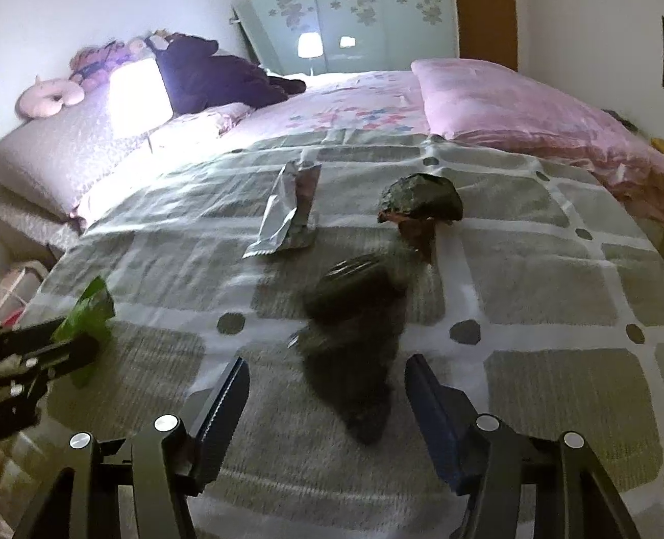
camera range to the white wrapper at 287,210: 20.5 cm.
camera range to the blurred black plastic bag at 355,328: 15.1 cm.
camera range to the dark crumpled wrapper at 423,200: 17.5 cm.
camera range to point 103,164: 85.5 cm.
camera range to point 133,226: 26.2 cm.
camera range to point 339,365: 14.0 cm.
